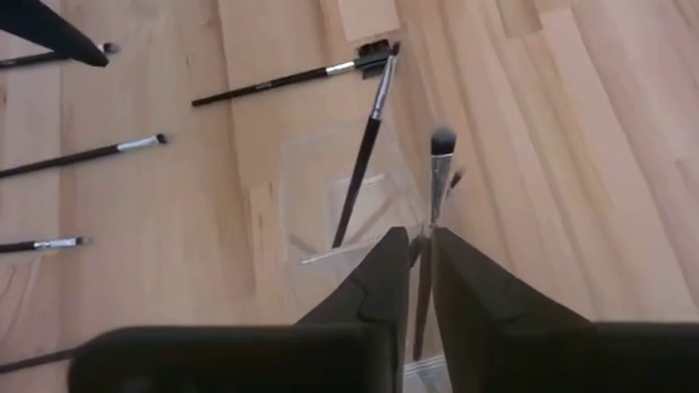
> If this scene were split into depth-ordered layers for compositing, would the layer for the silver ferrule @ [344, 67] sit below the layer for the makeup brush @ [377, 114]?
yes
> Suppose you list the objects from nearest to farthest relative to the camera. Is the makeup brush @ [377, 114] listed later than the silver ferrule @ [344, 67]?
no
